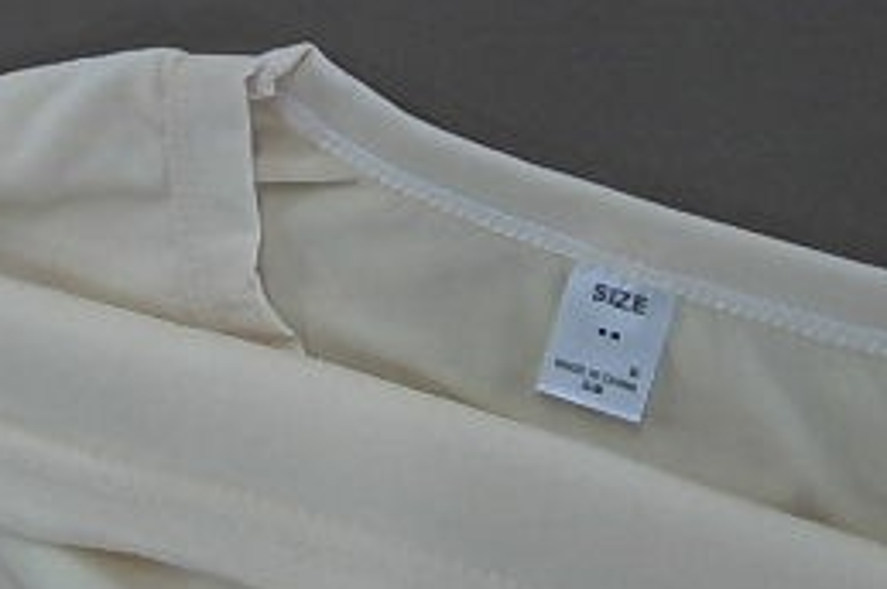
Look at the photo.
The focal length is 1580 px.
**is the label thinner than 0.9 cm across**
No.

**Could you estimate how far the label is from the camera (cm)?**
Around 30.5 cm.

